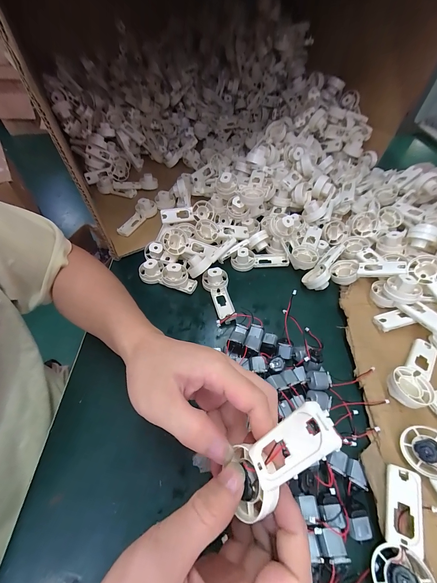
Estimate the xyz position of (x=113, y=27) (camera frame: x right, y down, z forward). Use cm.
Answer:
(-26.8, -67.0, 62.1)

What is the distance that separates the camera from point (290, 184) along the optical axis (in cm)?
43.1

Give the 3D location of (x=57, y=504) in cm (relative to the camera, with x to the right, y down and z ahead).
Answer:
(-14.8, 19.6, 22.5)

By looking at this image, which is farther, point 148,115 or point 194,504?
point 148,115

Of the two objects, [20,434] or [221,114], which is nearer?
[20,434]

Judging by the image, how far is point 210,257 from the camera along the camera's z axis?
38.7cm

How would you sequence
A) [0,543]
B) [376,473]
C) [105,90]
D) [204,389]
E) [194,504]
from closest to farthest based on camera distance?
1. [194,504]
2. [204,389]
3. [376,473]
4. [0,543]
5. [105,90]

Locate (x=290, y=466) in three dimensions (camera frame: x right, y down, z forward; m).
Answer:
(0.038, 0.093, 0.131)

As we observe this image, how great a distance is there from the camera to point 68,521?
0.721 ft

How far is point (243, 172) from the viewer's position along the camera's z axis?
1.571 ft

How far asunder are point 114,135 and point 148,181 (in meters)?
0.149

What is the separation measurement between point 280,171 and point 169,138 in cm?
35.4

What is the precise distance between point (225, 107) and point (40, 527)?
85.8 cm

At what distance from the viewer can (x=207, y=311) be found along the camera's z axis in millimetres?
350

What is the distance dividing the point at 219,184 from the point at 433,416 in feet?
1.390

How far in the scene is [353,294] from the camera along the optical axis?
354mm

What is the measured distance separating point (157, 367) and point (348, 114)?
0.674 m

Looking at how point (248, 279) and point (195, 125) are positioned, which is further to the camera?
point (195, 125)

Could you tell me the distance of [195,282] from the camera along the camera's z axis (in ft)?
1.234

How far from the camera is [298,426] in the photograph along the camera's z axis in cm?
13.1

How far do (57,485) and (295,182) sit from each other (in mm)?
523

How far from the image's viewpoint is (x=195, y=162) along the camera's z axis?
57.6 cm

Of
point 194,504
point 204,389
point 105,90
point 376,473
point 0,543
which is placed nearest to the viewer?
point 194,504
